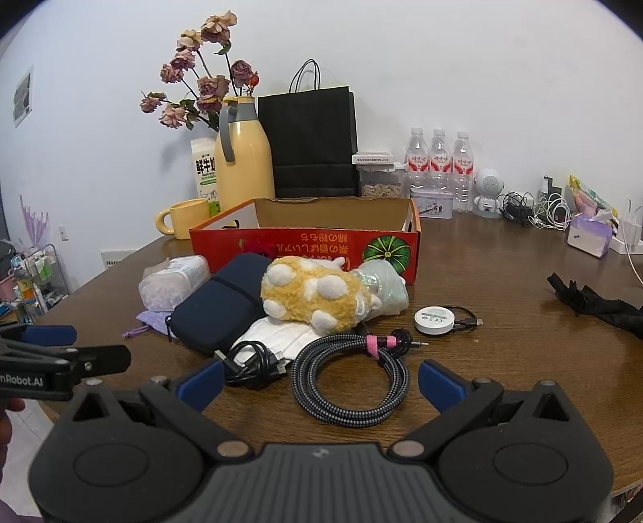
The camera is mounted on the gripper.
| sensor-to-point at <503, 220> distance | 67 cm |
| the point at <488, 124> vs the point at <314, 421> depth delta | 44 cm |
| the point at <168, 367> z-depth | 25 cm |
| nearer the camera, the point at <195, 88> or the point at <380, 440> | the point at <380, 440> |
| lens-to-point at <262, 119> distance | 69 cm |
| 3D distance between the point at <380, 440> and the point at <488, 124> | 84 cm |
